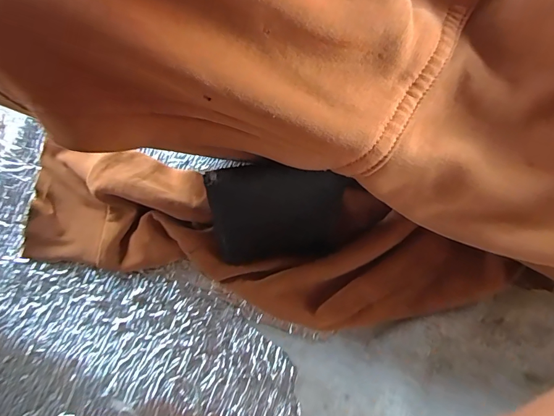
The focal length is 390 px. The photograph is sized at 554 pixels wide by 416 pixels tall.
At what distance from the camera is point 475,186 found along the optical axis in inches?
7.95

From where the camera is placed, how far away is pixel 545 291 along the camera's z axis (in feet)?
0.986

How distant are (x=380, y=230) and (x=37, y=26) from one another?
254 millimetres

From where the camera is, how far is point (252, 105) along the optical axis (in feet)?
0.596

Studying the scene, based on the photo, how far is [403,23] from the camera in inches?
7.31

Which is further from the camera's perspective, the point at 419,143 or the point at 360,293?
the point at 360,293

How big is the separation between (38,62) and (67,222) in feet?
0.596

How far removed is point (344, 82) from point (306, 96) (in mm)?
21

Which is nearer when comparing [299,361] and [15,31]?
[15,31]

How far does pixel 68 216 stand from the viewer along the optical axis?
33.0cm

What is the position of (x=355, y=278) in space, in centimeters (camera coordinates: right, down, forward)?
(6.3, 5.6, 30.8)

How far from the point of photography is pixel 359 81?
192 millimetres

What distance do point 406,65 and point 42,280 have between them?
0.323 m

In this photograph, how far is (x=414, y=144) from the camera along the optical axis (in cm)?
19.6

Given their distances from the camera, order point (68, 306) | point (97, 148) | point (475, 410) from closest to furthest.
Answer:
1. point (97, 148)
2. point (475, 410)
3. point (68, 306)

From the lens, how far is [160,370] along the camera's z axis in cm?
30.0

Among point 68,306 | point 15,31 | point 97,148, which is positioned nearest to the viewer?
point 15,31

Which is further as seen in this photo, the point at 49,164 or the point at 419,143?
the point at 49,164

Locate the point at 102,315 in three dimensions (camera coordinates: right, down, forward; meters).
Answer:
(-0.145, 0.089, 0.319)

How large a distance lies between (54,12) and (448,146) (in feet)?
0.644

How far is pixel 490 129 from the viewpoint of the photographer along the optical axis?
0.204m

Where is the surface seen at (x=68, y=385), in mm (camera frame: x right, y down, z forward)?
(-162, 137, 298)

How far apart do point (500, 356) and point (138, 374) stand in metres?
0.284
